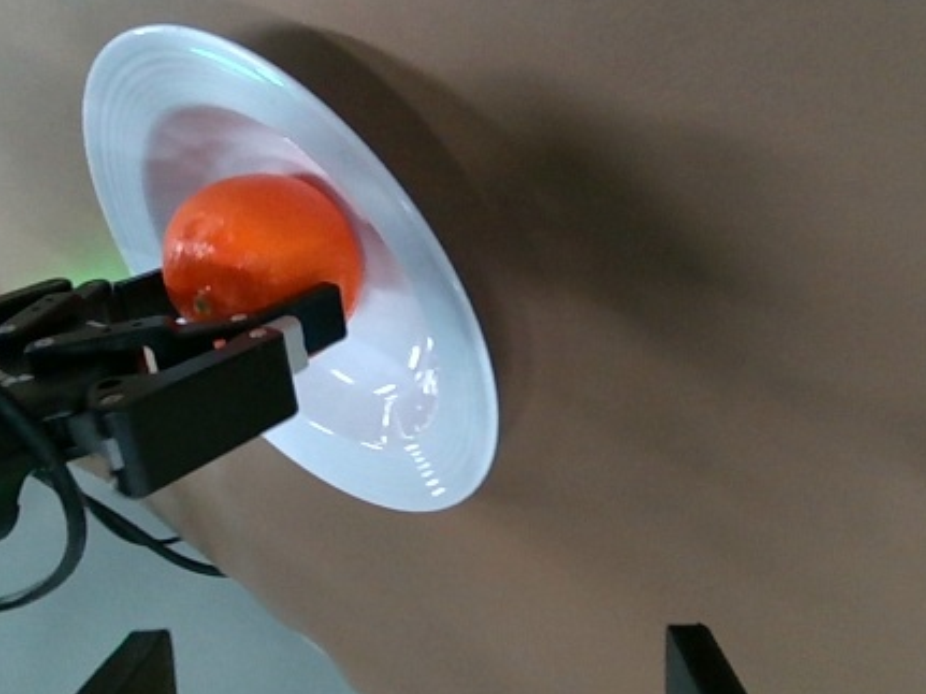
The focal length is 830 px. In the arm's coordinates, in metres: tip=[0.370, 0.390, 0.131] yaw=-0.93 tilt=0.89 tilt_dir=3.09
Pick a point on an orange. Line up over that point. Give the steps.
Orange: pixel (250, 241)
Spot straight below the gripper: (715, 297)
Gap right in the picture ≈ -0.144 m
Gap up in the picture ≈ -0.015 m, ignoring height (the point only appears above the landing spot because of the viewpoint)
Picture right, in the arm's axes = (cos(yaw), sin(yaw)) = (cos(-0.93), sin(-0.93)) = (0.598, -0.802)
Picture up, in the arm's axes = (-sin(yaw), cos(yaw)) = (0.802, 0.598)
Move = gap right × picture right + gap up × picture up = -0.144 × (0.598, -0.802) + (-0.015) × (0.802, 0.598) = (-0.098, 0.107) m
New position = tip + move = (0.370, 0.390) + (-0.098, 0.107) = (0.272, 0.497) m
Distance to move = √((-0.098)² + 0.107²) = 0.145 m
Lined up already (within 0.02 m)? 0.145 ≥ 0.02, so no
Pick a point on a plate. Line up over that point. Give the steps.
Plate: pixel (183, 108)
Spot straight below the gripper: (715, 297)
Gap right in the picture ≈ -0.200 m
Gap up in the picture ≈ 0.008 m
Picture right, in the arm's axes = (cos(yaw), sin(yaw)) = (cos(-0.93), sin(-0.93)) = (0.598, -0.802)
Picture up, in the arm's axes = (-sin(yaw), cos(yaw)) = (0.802, 0.598)
Move = gap right × picture right + gap up × picture up = -0.200 × (0.598, -0.802) + 0.008 × (0.802, 0.598) = (-0.113, 0.165) m
New position = tip + move = (0.370, 0.390) + (-0.113, 0.165) = (0.257, 0.555) m
Distance to move = √((-0.113)² + 0.165²) = 0.200 m
Lined up already (within 0.02 m)? 0.200 ≥ 0.02, so no
